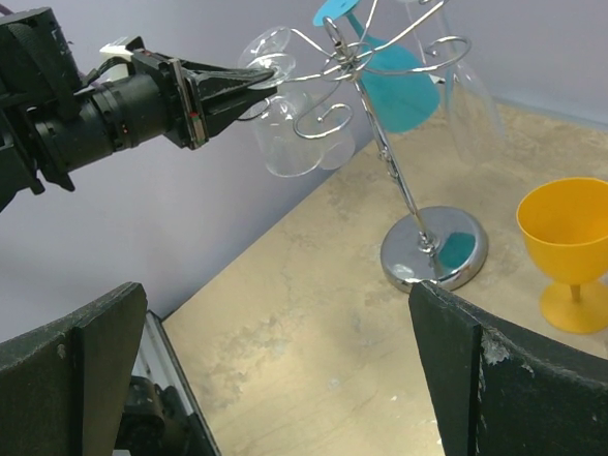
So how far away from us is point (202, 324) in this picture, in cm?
77.2
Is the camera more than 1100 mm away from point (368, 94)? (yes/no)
no
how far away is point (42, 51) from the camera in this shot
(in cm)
31.4
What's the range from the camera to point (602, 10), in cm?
57.5
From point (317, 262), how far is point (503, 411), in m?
0.655
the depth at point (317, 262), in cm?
74.4
